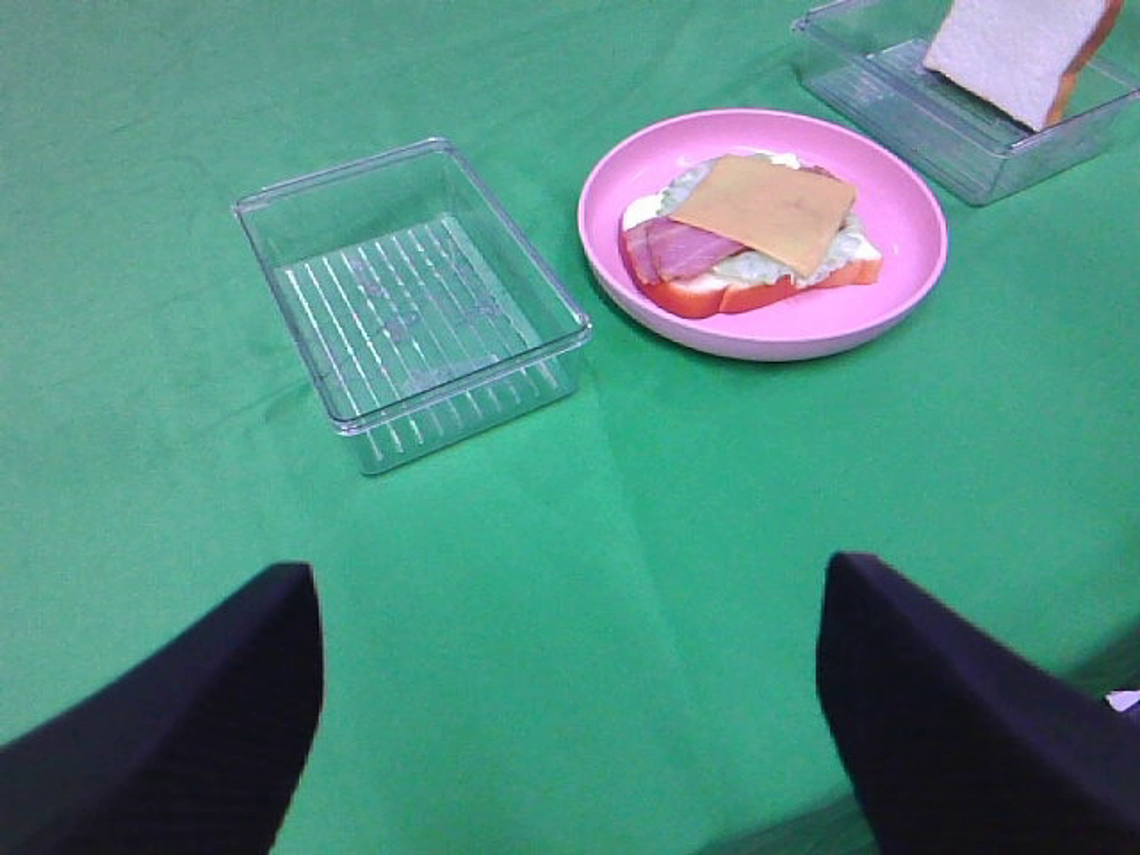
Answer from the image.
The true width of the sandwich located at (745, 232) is 13.6 centimeters.
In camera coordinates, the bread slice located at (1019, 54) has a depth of 60.4 centimeters.
